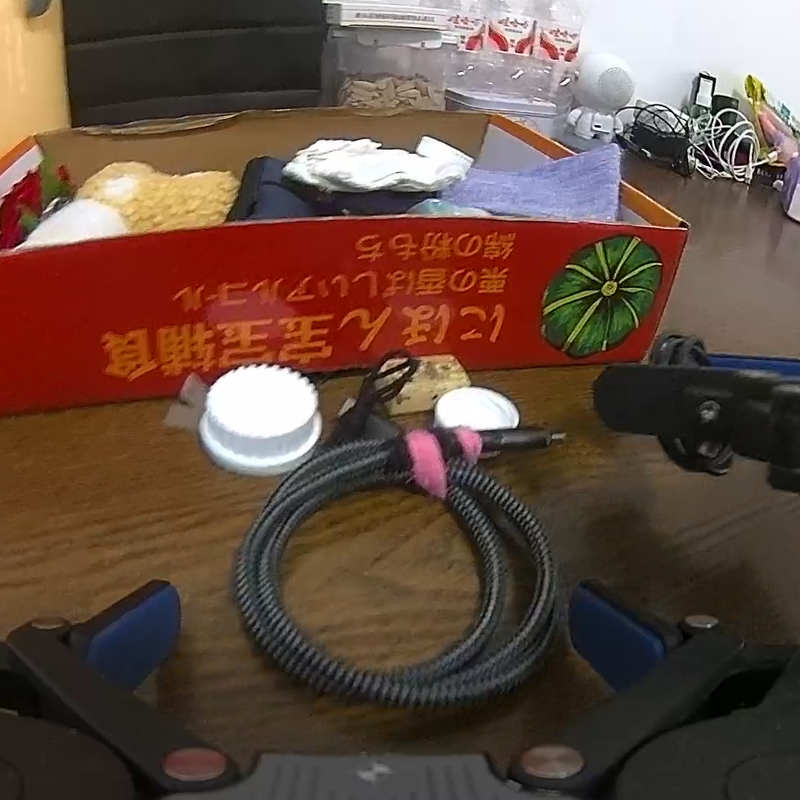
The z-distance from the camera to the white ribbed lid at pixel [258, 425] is 8 in.
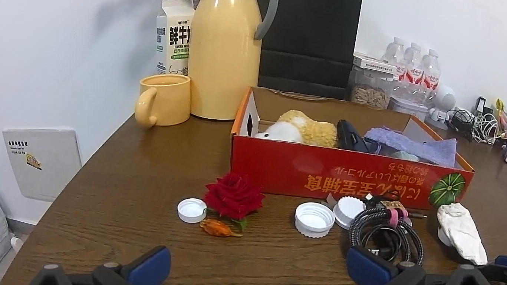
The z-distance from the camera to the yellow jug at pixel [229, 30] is 17 in.
